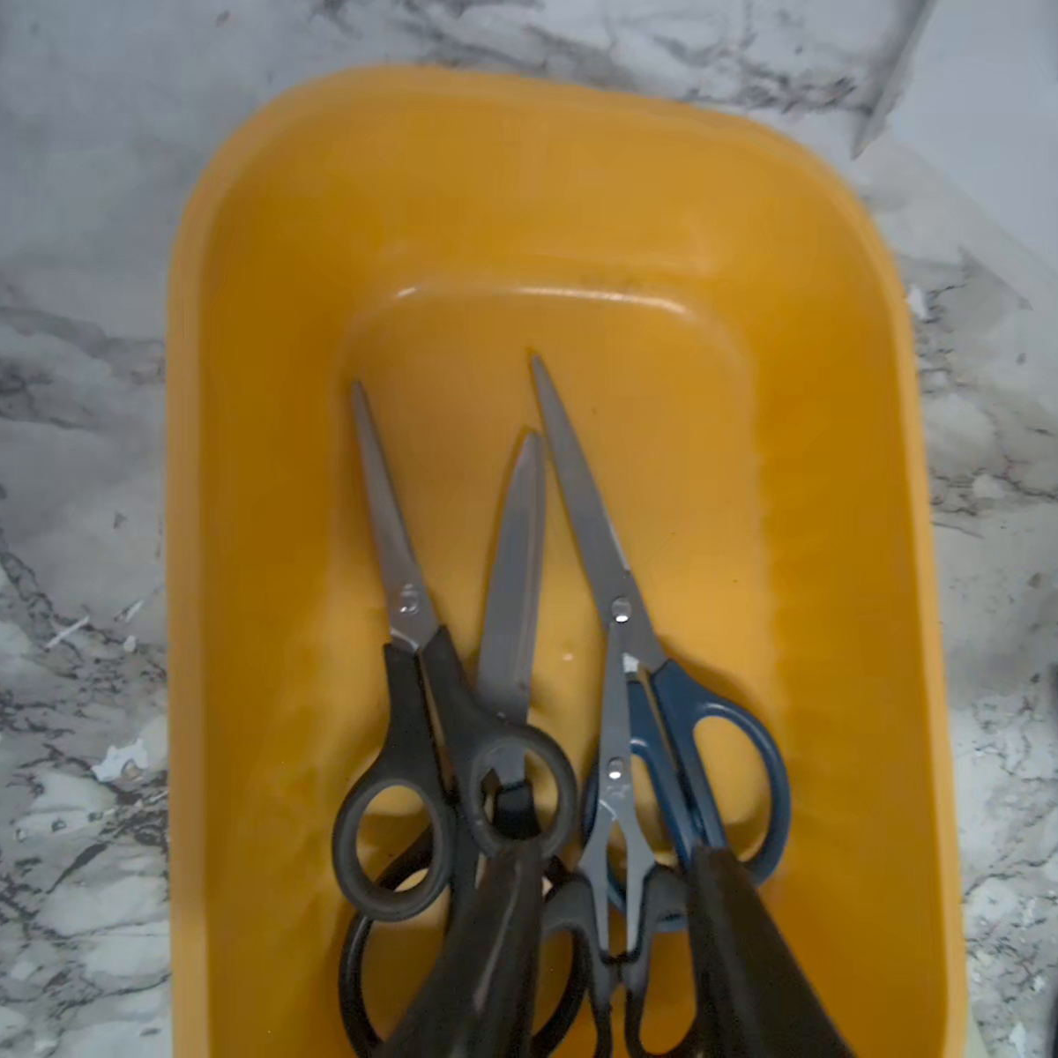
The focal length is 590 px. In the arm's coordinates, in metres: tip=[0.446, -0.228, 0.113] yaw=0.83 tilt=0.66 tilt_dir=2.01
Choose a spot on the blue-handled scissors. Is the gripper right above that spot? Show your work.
Blue-handled scissors: at (678, 703)
Spot straight below the gripper: (538, 768)
Offset right in the picture ≈ 0.043 m
Offset up in the picture ≈ 0.015 m
Picture right, in the arm's axes = (cos(yaw), sin(yaw)) = (cos(0.83), sin(0.83)) = (0.675, 0.738)
Picture up, in the arm's axes = (-sin(yaw), cos(yaw)) = (-0.738, 0.675)
Move = offset right × picture right + offset up × picture up = 0.043 × (0.675, 0.738) + 0.015 × (-0.738, 0.675) = (0.018, 0.042) m
New position = tip + move = (0.446, -0.228) + (0.018, 0.042) = (0.464, -0.186) m
Distance to move = √(0.018² + 0.042²) = 0.046 m
Lined up (within 0.02 m)? 0.046 ≥ 0.02, so no
